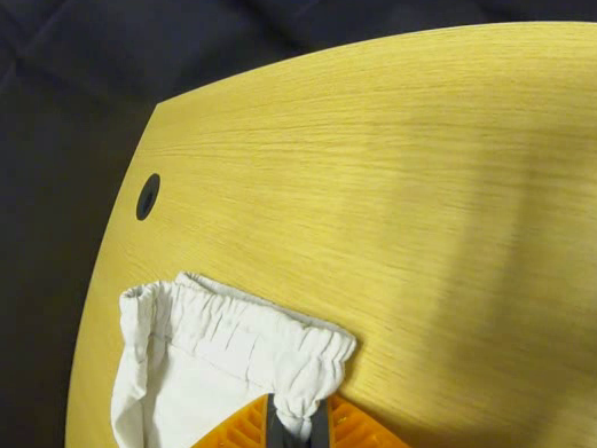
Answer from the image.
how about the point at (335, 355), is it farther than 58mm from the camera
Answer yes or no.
Yes
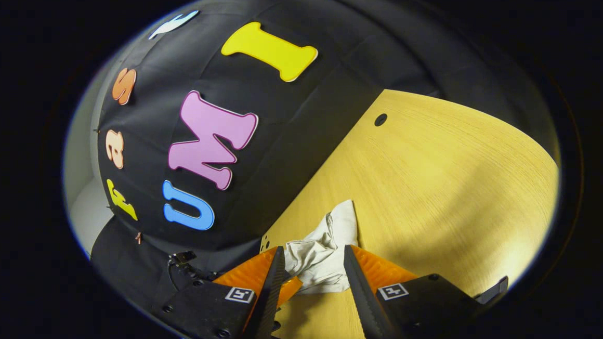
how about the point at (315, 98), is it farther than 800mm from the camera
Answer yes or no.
No
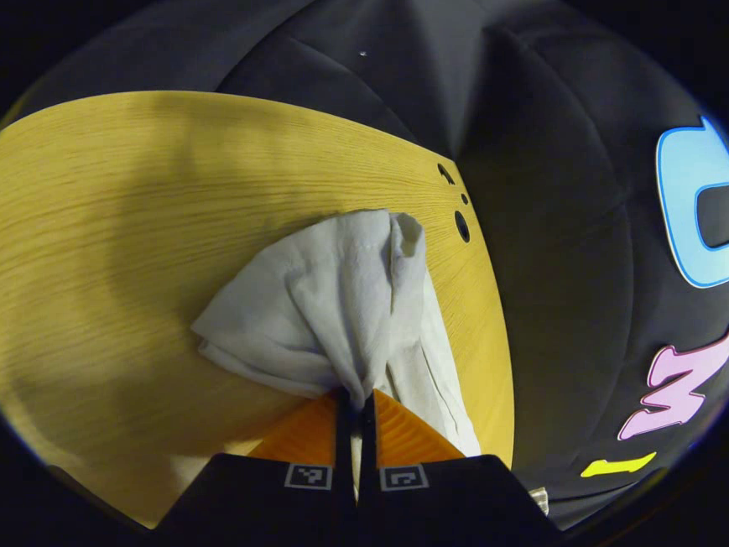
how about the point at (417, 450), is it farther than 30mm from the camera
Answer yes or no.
Yes
